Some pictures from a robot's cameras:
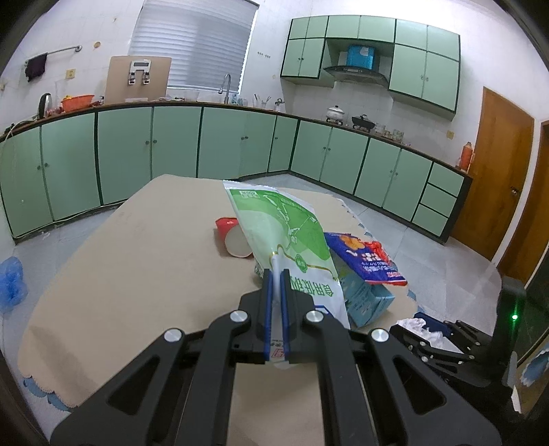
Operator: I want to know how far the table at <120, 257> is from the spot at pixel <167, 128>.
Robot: 56.6 inches
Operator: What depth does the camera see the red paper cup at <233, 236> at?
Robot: 11.8 inches
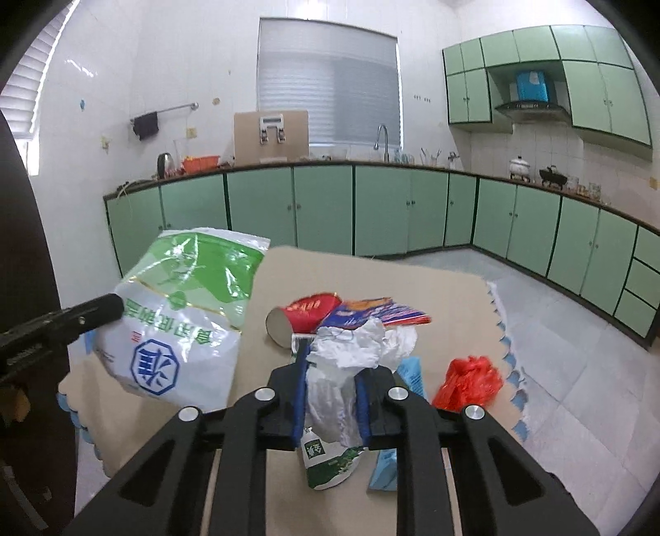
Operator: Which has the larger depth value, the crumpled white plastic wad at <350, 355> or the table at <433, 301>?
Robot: The table
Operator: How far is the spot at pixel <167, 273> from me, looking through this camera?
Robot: 6.8 inches
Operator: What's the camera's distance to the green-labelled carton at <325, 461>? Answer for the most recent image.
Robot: 6.0 inches
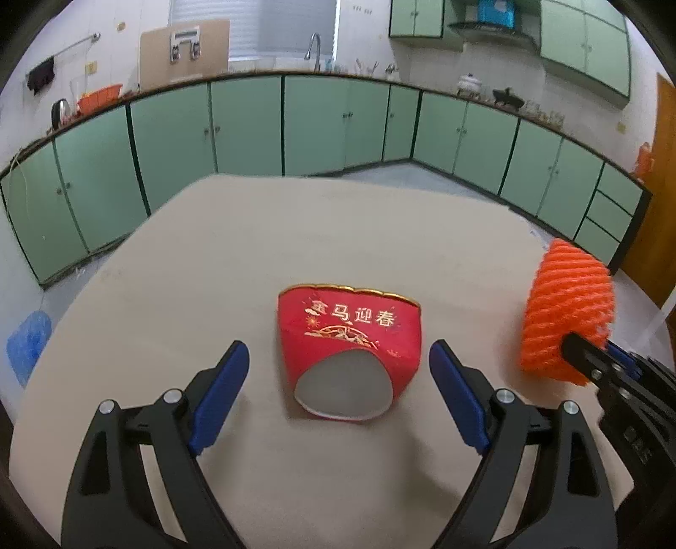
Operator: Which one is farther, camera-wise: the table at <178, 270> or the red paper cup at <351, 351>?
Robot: The table
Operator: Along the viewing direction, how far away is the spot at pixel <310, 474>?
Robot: 4.0 inches
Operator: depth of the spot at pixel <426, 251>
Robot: 9.9 inches
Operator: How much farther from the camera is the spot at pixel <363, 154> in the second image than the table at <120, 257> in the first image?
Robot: 59.2 inches
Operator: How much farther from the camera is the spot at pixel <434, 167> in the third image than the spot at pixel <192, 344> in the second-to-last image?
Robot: 77.4 inches
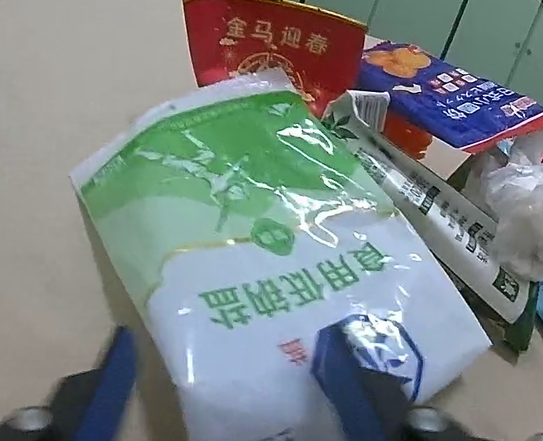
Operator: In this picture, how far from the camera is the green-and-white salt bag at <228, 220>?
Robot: 5.5 inches
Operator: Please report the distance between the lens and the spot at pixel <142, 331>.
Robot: 5.5 inches
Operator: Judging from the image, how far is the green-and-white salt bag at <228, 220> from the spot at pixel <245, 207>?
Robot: 0.3 inches
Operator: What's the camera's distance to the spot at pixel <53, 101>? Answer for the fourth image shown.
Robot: 9.2 inches
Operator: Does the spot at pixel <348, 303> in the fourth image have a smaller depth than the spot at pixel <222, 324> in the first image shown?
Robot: No
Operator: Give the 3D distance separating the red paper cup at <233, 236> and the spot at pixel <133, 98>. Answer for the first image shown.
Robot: 64.7 inches
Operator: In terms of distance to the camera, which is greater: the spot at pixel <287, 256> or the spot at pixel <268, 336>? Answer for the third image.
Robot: The spot at pixel <287, 256>
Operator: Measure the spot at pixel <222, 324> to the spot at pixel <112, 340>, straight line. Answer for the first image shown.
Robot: 7.4 inches
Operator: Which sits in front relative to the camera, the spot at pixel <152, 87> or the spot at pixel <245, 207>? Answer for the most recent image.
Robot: The spot at pixel <245, 207>
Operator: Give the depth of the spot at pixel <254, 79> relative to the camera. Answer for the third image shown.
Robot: 40.8 inches
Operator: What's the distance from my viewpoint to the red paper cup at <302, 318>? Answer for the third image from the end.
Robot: 11.5 inches
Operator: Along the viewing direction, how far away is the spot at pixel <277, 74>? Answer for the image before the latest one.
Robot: 43.1 inches
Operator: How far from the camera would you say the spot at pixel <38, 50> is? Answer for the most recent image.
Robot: 11.1 inches
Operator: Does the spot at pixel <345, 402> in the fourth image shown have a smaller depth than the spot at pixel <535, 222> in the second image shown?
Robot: Yes
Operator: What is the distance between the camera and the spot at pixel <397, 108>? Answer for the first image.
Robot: 79.7 inches
